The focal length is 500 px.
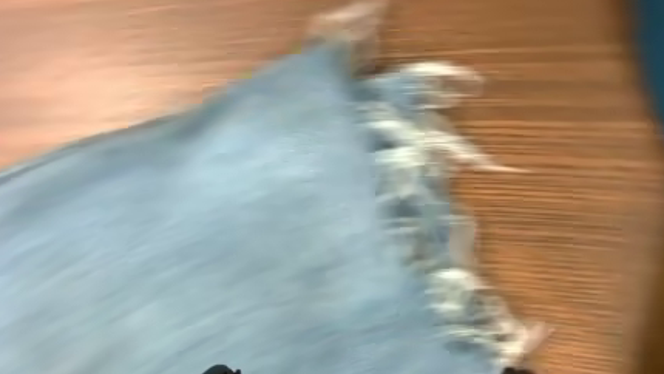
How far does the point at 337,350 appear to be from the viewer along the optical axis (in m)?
0.200

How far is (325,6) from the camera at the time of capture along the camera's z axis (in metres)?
0.193

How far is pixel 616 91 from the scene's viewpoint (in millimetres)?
165

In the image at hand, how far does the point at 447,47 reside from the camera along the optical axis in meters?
0.181

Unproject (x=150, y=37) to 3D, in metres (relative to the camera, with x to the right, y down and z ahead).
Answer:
(-0.074, -0.061, 0.215)

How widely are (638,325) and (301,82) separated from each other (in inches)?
6.01

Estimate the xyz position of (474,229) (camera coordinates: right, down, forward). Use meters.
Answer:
(0.053, 0.016, 0.182)

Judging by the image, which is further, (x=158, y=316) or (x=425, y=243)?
(x=158, y=316)

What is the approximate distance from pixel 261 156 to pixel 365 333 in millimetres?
81

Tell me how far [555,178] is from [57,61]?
0.697 feet

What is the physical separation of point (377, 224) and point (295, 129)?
0.162ft

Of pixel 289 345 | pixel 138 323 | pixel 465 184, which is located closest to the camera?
pixel 465 184

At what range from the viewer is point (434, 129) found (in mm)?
184

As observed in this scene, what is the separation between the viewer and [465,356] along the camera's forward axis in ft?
0.609

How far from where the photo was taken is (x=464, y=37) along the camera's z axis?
179 mm

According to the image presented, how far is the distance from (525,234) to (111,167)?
174 millimetres

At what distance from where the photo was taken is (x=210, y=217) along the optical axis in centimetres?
21.3

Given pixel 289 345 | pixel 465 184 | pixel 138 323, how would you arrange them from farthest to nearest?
pixel 138 323 → pixel 289 345 → pixel 465 184

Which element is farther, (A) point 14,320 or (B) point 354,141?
(A) point 14,320

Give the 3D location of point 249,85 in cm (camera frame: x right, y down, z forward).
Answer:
(-3.2, -4.0, 20.4)

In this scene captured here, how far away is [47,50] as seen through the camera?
23.0 cm

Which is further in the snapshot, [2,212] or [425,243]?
[2,212]

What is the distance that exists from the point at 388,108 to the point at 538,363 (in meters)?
0.110
